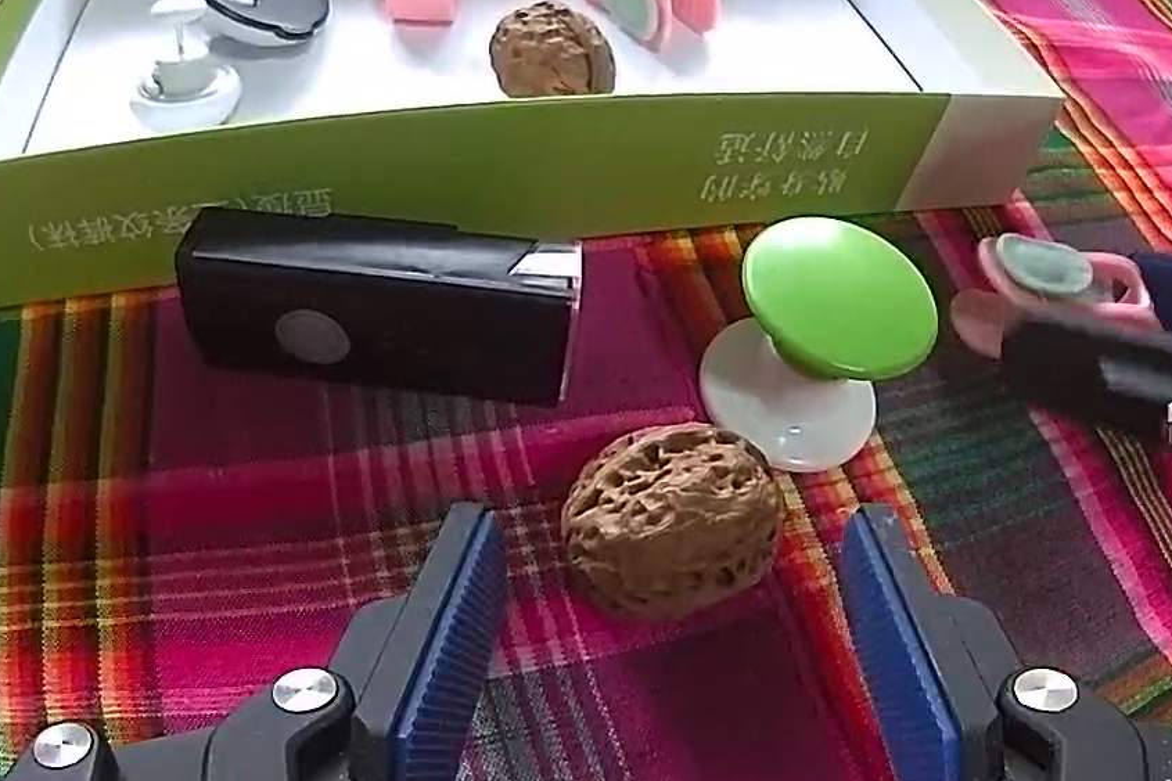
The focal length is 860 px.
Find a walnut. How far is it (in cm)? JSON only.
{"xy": [675, 514], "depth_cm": 10.8}
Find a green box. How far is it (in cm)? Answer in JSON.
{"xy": [29, 220], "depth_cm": 11.9}
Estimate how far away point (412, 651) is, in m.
0.08
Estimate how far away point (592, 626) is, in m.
0.12
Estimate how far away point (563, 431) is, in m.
0.14
